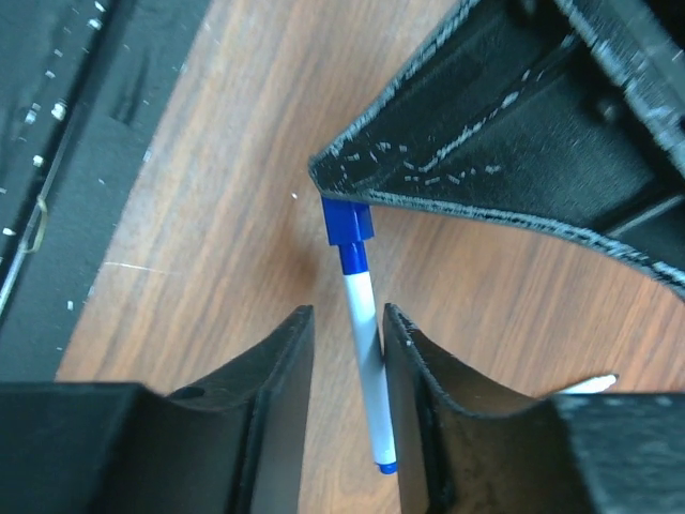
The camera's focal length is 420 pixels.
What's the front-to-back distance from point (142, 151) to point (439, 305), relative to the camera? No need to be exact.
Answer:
Something like 49mm.
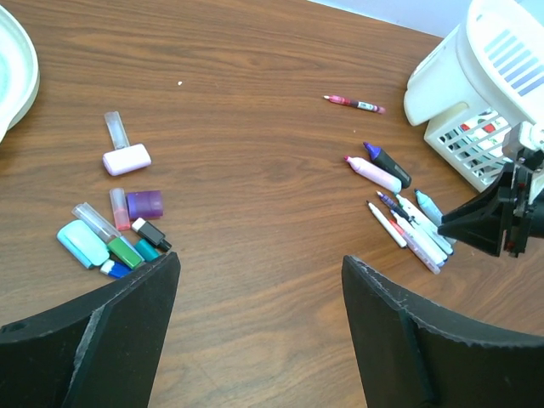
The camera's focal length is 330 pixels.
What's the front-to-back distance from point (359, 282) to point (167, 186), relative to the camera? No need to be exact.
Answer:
Something like 229mm.
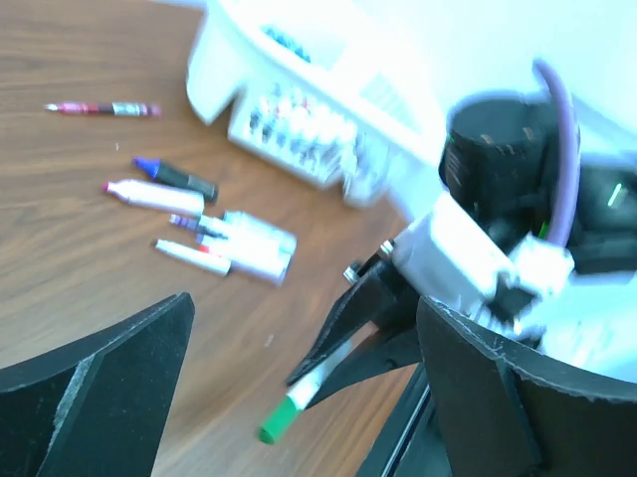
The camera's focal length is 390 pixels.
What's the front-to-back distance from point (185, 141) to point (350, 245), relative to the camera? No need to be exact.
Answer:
Something like 105mm.
